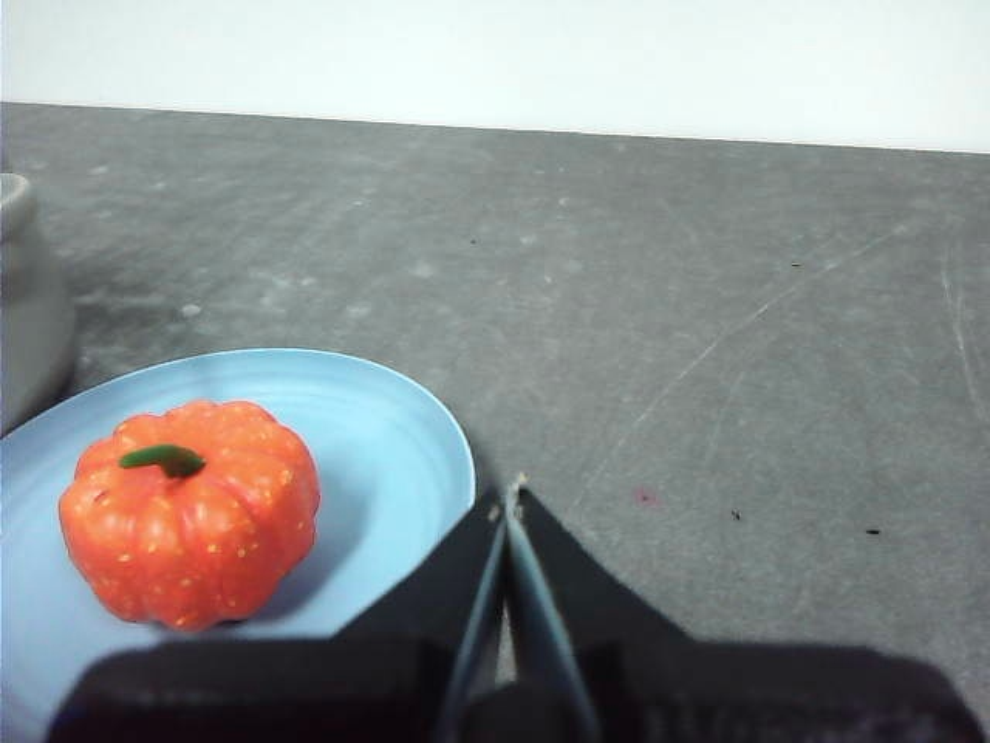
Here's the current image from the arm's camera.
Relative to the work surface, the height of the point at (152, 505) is 54 mm.
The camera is 213 mm above the work surface.
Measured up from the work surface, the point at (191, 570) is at 41 mm.
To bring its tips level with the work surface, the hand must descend 115 mm.
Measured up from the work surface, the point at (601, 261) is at 0 mm.
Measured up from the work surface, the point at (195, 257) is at 0 mm.
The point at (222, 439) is 56 mm above the work surface.
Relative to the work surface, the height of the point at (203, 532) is 50 mm.
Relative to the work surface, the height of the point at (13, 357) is 54 mm.
